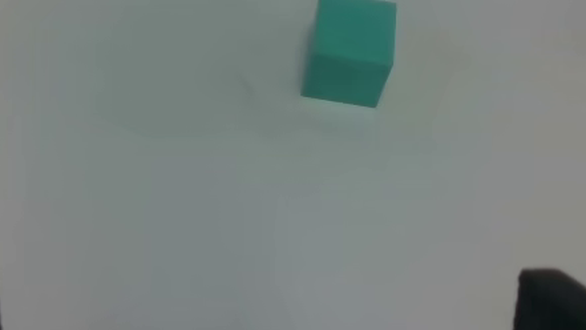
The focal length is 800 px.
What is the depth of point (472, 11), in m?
0.47
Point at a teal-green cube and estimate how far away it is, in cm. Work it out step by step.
Pixel: (350, 48)
Opposite edges: (309, 43), (394, 57)
Size in the image = √((394 − 309)² + (57 − 43)²) = 86 px
Physical size ≈ 4.1 cm
Depth = focal length × physical size / size in the image = 800 × 4.1 / 86 = 38.1 cm
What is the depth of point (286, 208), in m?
0.38
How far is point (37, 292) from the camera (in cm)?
35.0
